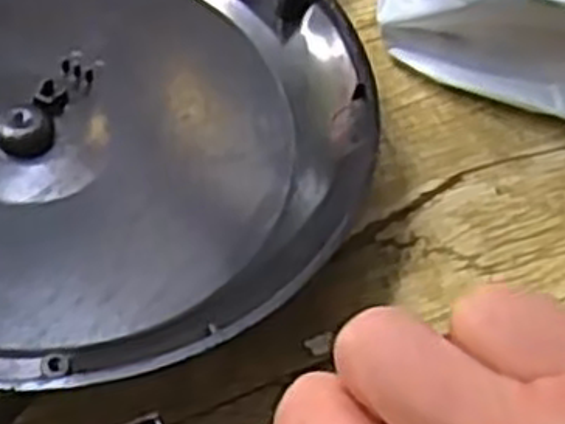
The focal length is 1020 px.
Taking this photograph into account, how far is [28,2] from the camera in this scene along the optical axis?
1.785 feet

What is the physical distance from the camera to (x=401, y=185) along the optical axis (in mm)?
510

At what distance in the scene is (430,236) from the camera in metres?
0.497

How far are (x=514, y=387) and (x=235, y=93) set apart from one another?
31.2 centimetres

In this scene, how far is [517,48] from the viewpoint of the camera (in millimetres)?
504

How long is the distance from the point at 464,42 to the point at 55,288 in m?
0.235

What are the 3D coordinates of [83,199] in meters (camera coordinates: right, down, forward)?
(-0.092, -0.005, 0.463)

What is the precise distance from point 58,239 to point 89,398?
0.071 m

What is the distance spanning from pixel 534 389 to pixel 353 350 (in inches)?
1.52

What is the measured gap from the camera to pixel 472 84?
1.742 ft

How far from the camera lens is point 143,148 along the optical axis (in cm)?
48.6

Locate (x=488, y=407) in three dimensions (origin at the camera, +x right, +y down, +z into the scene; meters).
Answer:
(0.041, 0.040, 0.224)

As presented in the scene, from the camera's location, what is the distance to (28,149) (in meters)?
0.472

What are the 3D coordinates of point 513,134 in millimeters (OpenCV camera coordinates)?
(113, -40, 538)

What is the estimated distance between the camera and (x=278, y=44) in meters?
0.538

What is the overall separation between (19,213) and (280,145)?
128 millimetres

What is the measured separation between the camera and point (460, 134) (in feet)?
1.748
